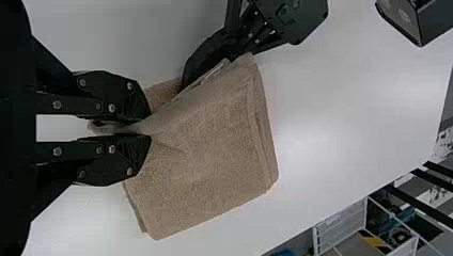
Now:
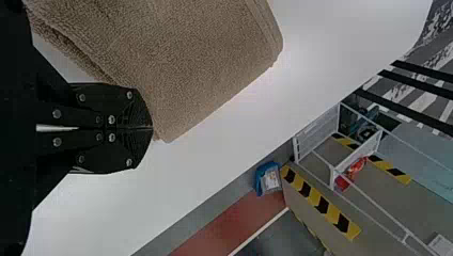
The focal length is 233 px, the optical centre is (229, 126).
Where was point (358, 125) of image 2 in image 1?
[390, 225]
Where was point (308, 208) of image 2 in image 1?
out of view
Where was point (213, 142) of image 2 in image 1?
[210, 233]
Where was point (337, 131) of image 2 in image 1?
[364, 228]
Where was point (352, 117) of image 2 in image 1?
[382, 215]
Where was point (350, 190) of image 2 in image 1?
out of view
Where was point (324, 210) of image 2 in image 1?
out of view
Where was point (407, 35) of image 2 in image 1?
[417, 152]
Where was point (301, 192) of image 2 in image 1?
out of view
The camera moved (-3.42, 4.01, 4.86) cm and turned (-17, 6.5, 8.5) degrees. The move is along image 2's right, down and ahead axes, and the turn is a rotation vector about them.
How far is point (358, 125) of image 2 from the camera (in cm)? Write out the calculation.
Match in image 1: (390, 225)
Lens distortion: small
With the camera's turn undone = (390, 225) rotated by (17, -6.5, -8.5) degrees = (352, 128)
Parallax in x = 352 - 358 = -6 px, too small to triangulate
Estimated depth ≈ 234.9 cm
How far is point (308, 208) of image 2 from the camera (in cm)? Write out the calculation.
Match in image 1: out of view, so can't triangulate
Estimated depth ≈ 211.7 cm
